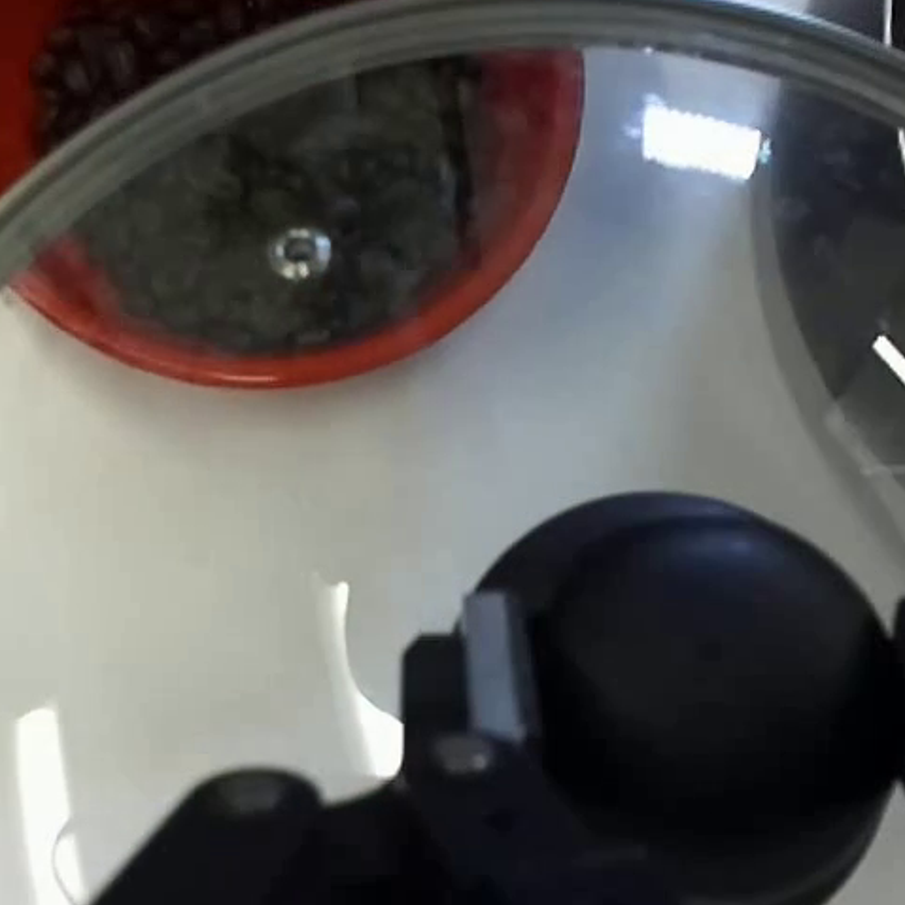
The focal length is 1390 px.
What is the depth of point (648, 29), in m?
0.232
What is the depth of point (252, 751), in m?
0.351
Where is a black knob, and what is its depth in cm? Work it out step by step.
Location: (707, 637)
Endpoints: (542, 525), (864, 847)
Size in pixels = √((864 − 542)² + (847 − 525)²) = 455 px
Actual size ≈ 5.4 cm
Depth = focal length × actual size ÷ size in pixels = 1390 × 5.4 ÷ 455 = 16.5 cm
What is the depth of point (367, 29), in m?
0.224
